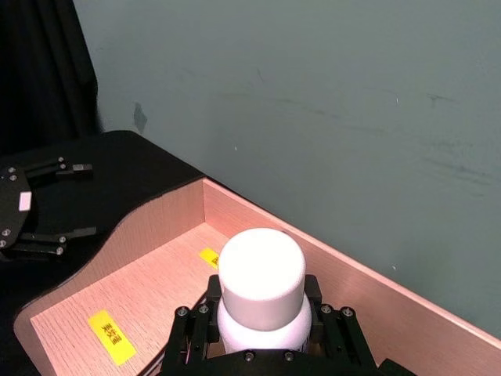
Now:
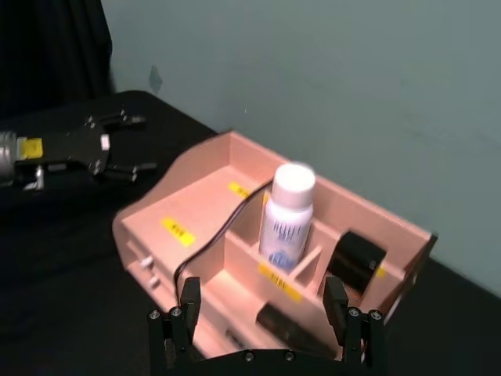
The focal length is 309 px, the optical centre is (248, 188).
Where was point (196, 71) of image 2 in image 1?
[180, 106]
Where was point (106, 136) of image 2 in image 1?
[28, 193]
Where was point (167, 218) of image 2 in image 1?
[100, 312]
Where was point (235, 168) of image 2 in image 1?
[212, 226]
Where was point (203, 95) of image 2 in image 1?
[189, 133]
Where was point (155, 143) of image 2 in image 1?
[130, 190]
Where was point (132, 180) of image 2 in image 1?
[58, 254]
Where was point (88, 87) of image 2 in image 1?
[71, 128]
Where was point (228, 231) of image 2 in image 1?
hidden
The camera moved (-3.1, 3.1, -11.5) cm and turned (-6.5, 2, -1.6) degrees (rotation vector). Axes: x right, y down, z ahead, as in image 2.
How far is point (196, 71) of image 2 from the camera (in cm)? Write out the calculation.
Same point in image 1: (180, 106)
Lens distortion: small
Without the rotation = (180, 106) rotated by (6.5, -2, 1.6) degrees = (169, 64)
Disparity in x = 169 - 196 = -27 px
Pixels from centre = 169 - 248 = -79 px
Depth = (focal length · move right - pixels from centre · move ahead) / disparity = (309 · (-3.1) - (-79) · (-11.5)) / (-27) = (-957.9 - 908.5) / (-27) = -1866.4 / (-27) = 69.1 cm
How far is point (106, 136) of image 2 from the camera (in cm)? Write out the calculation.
Same point in image 1: (28, 193)
Lens distortion: small
Without the rotation = (28, 193) rotated by (6.5, -2, 1.6) degrees = (10, 151)
Disparity in x = 10 - 106 = -96 px
Pixels from centre = 10 - 248 = -238 px
Depth = (focal length · move right - pixels from centre · move ahead) / disparity = (309 · (-3.1) - (-238) · (-11.5)) / (-96) = (-957.9 - 2737) / (-96) = -3694.9 / (-96) = 38.5 cm
